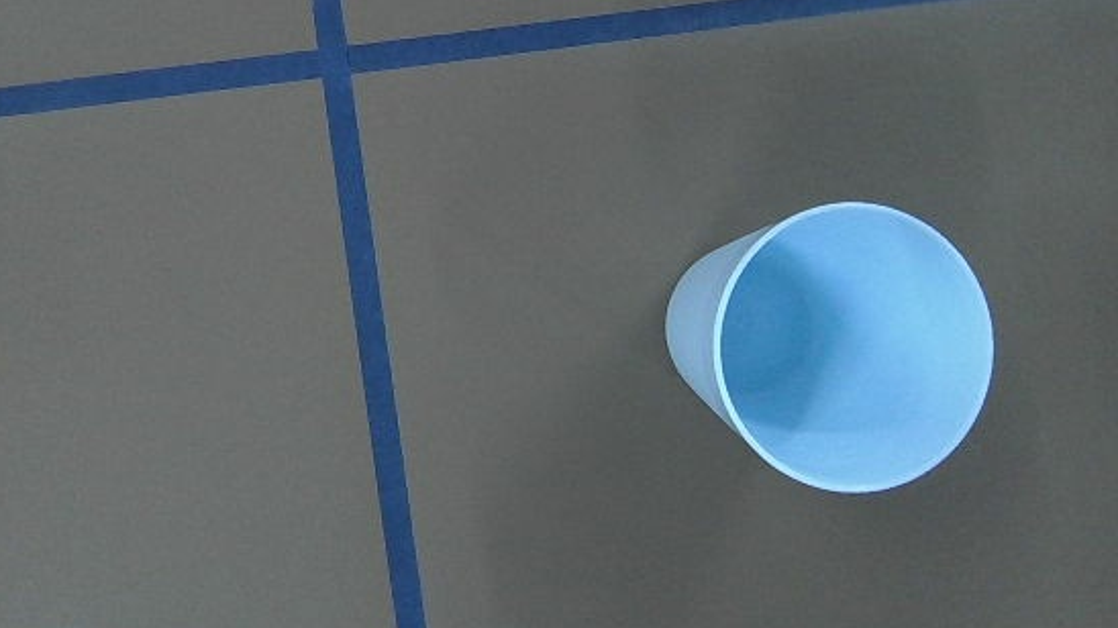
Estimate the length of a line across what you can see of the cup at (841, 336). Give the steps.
True size ≈ 7.8 cm
Opposite edges: (743, 238), (954, 448)
Size in pixels = √((954 − 743)² + (448 − 238)²) = 298 px
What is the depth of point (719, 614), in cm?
33.1
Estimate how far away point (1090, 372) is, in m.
0.344
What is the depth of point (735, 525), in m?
0.333
